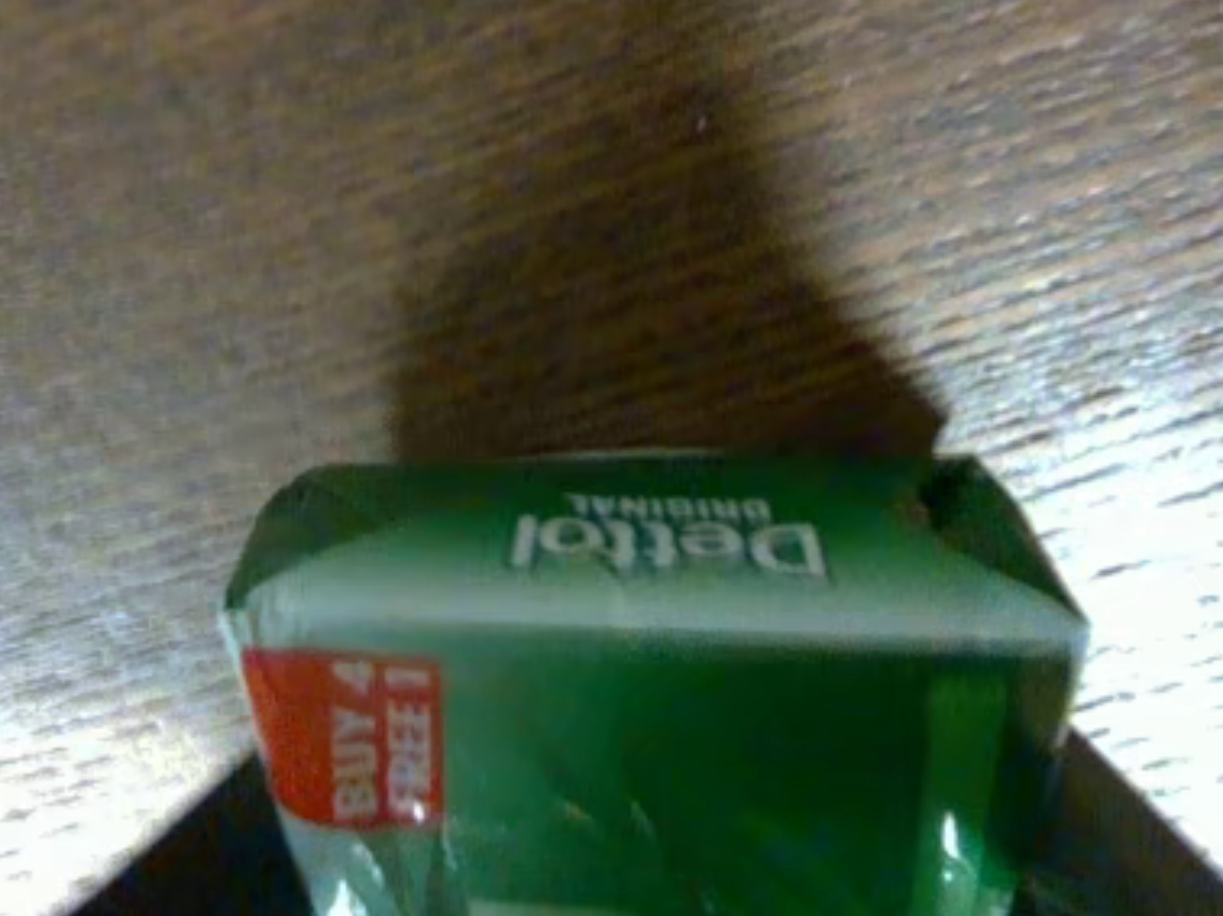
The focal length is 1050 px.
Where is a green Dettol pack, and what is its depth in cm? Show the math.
Location: (661, 687)
Endpoints: (253, 702), (1066, 702)
Size in the image = 1066 - 253 = 813 px
Actual size ≈ 4.9 cm
Distance from the camera = focal length × actual size / size in the image = 1050 × 4.9 / 813 = 6.3 cm
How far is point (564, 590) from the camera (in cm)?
6.2
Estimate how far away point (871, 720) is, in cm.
6.2
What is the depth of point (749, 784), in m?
0.06
